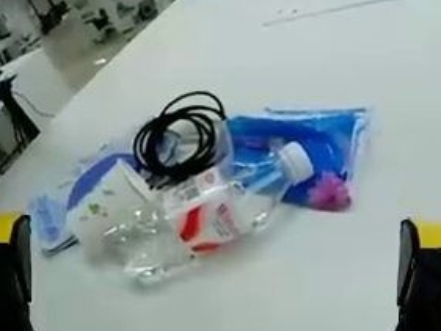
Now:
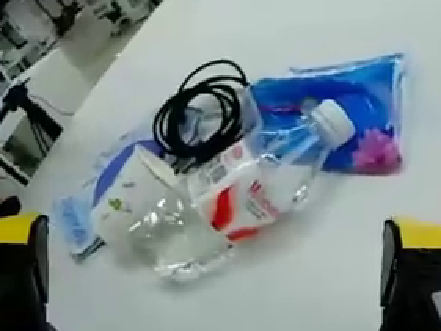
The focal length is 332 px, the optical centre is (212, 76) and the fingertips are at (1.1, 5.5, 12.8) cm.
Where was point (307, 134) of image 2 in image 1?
[272, 169]
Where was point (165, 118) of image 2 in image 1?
[145, 137]
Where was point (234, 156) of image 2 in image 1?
[207, 180]
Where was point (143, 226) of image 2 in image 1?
[119, 231]
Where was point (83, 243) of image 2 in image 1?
[56, 241]
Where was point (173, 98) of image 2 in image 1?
[154, 120]
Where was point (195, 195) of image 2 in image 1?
[168, 209]
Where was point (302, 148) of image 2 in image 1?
[266, 181]
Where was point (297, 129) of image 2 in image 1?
[264, 164]
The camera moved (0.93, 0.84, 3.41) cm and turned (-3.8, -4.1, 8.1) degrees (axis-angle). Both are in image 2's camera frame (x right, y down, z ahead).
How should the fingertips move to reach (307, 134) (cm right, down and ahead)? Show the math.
In image 1: (272, 169)
Lens distortion: small
With the camera's turn undone = (272, 169) rotated by (3.8, 4.1, -8.1) degrees = (307, 136)
Shift in y = 136 − 134 = 2 px, too small to triangulate
Estimated depth ≈ 21.5 cm
Right of the camera ≈ 6.4 cm
Down from the camera ≈ 3.9 cm
Offset = (right, down, depth) − fingertips = (6.4, 3.9, 21.5) − (1.1, 5.5, 12.8) = (5.3, -1.6, 8.7) cm
Is that point where the fingertips would close? no
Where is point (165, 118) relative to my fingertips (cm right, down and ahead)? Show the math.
In image 1: (145, 137)
Lens distortion: too large to triangulate
Estimated depth ≈ 36.0 cm
Right of the camera = (x − centre x) × depth / focal length = (165 − 212) × 36.0 / 332 = -5.1 cm
Down from the camera = (y − centre y) × depth / focal length = (118 − 76) × 36.0 / 332 = 4.6 cm
Offset = (right, down, depth) − fingertips = (-5.1, 4.6, 36.0) − (1.1, 5.5, 12.8) = (-6.2, -0.9, 23.2) cm
Is that point where the fingertips would close? no
